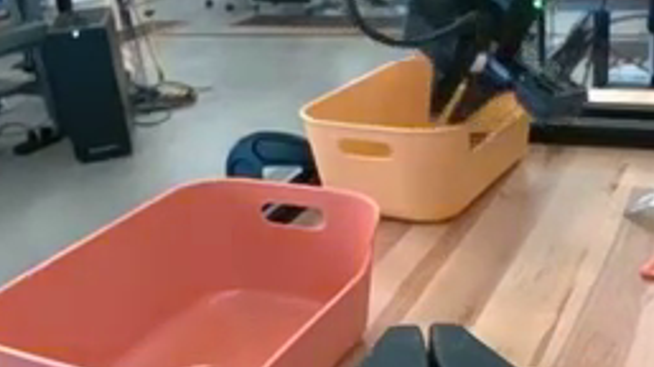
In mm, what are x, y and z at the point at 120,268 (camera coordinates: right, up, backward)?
(-119, -50, -479)

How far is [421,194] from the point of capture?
615 millimetres

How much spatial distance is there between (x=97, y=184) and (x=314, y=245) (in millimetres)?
2964

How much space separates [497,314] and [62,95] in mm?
3324

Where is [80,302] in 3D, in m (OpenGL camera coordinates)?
(-0.135, -0.065, -0.454)

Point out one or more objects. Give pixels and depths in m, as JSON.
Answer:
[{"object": "yellow bin", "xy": [418, 138], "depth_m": 0.595}]

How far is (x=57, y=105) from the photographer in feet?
11.693

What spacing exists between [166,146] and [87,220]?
769mm

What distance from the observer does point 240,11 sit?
5910 millimetres

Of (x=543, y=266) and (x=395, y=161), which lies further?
(x=395, y=161)

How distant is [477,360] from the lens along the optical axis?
90 millimetres

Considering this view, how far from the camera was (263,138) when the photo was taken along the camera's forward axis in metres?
0.723

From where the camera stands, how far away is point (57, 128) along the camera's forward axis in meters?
3.972

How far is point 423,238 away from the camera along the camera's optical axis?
605 mm

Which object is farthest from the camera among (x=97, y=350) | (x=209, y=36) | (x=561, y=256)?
(x=209, y=36)

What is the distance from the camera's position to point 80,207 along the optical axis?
3104 millimetres

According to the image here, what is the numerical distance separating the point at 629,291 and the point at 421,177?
176 millimetres

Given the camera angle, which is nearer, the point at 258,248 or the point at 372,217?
the point at 372,217
